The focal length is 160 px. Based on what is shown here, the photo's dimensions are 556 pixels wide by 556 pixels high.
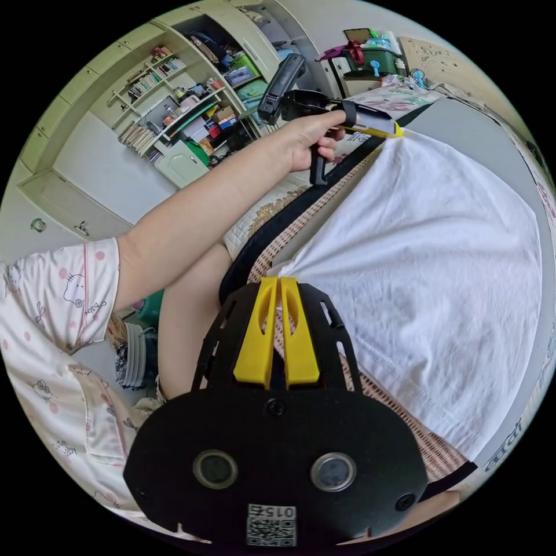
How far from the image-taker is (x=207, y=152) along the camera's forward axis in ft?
6.788

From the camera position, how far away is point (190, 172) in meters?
2.187

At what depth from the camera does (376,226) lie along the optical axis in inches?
6.68

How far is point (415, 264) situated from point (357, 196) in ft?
0.385

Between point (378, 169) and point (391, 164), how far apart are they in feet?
0.105

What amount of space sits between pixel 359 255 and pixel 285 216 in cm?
13.1

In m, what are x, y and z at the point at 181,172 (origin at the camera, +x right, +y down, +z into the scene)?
(-1.650, -1.858, 2.094)

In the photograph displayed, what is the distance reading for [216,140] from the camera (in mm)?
2037

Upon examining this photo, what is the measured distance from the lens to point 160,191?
2.131 meters

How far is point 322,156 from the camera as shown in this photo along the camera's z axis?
0.701 feet

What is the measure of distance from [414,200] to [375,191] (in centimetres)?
5.6

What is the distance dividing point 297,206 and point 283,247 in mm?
77

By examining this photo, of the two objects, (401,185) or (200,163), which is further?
(200,163)

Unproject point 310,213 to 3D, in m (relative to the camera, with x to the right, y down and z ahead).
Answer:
(0.045, -0.101, 0.223)

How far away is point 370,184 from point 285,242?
0.503 ft

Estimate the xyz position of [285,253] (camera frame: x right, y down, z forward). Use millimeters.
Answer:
(8, -40, 216)

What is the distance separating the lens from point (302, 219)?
0.741 ft

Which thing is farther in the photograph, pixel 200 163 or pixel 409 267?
pixel 200 163

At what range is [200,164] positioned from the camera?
7.177 feet

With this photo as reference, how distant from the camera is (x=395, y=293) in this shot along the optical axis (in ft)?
0.447
